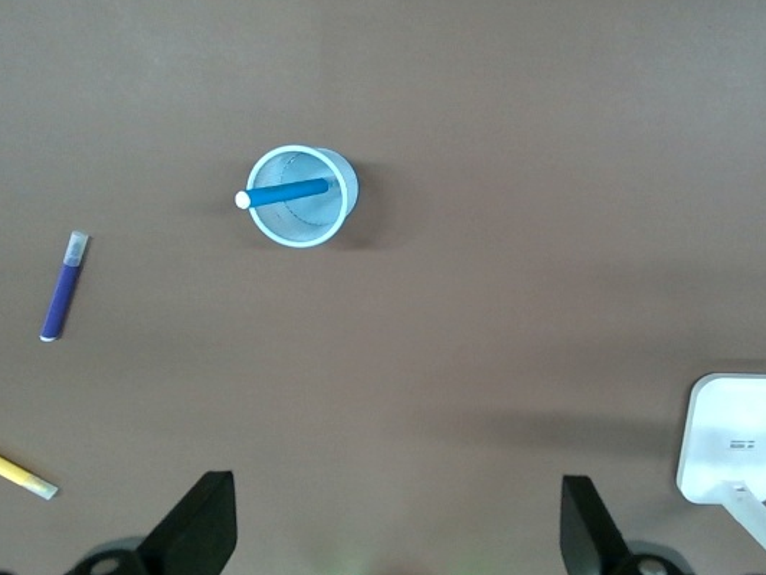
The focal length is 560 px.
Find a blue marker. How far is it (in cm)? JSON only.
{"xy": [52, 327], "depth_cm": 61.1}
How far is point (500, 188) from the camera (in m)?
0.59
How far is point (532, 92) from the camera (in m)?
0.57
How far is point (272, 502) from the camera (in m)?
0.69
